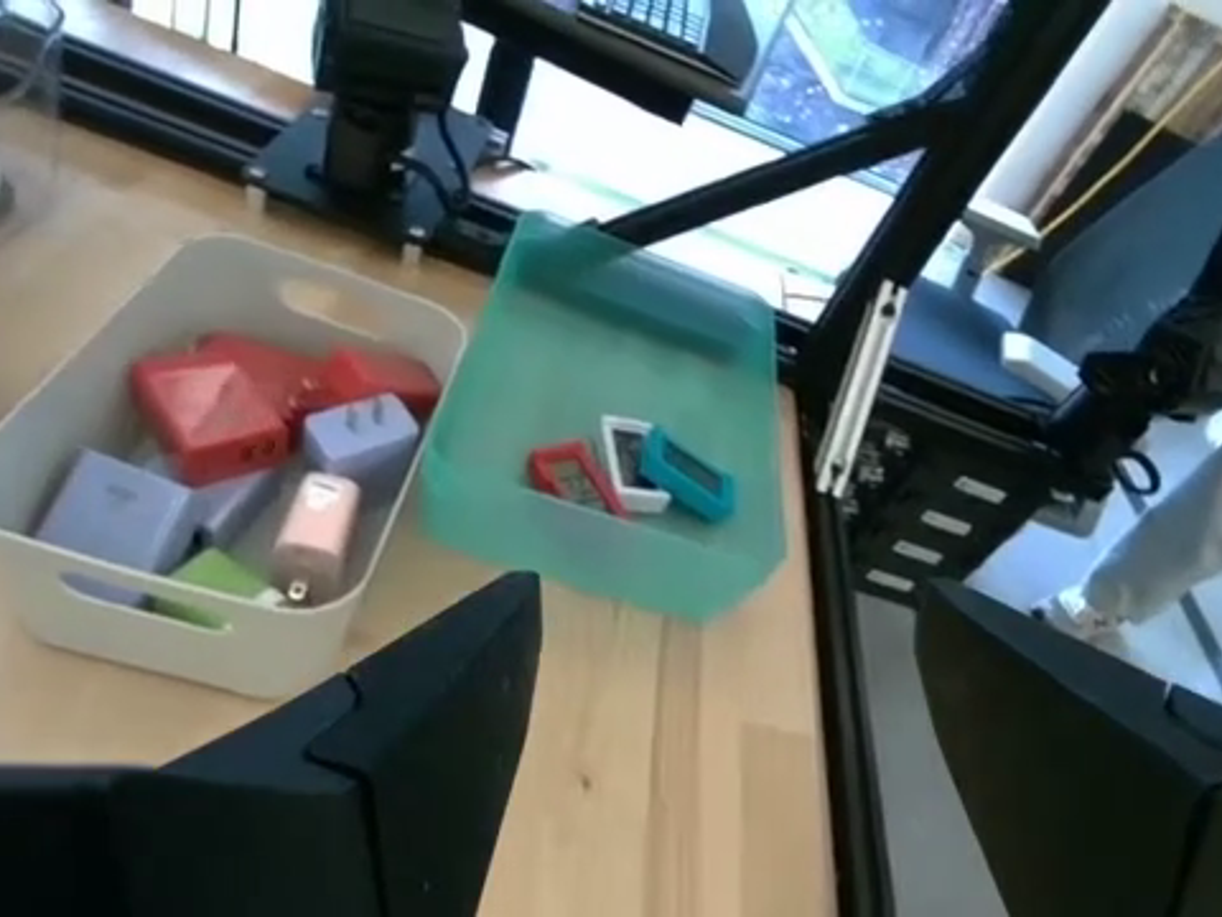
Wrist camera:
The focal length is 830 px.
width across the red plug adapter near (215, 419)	46 mm
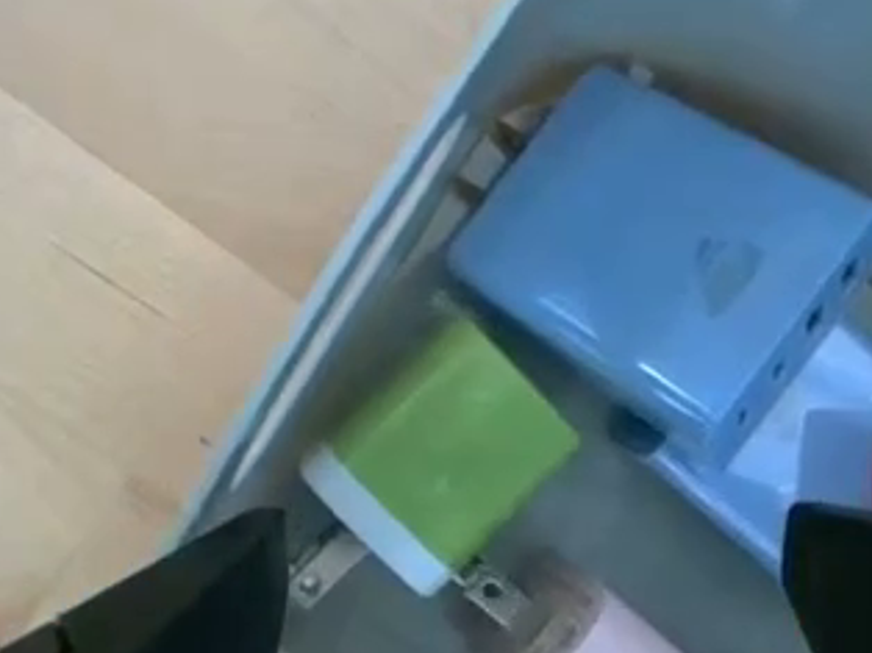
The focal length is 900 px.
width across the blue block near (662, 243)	57 mm
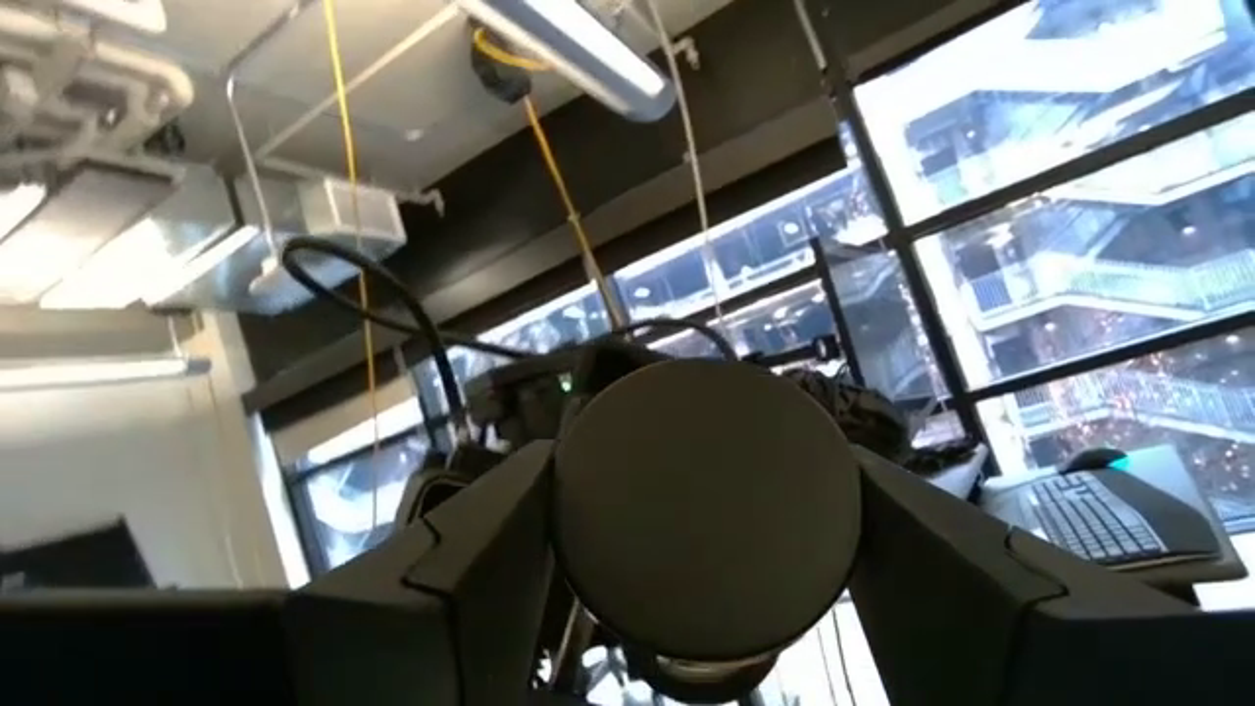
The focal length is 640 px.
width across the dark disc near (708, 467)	44 mm
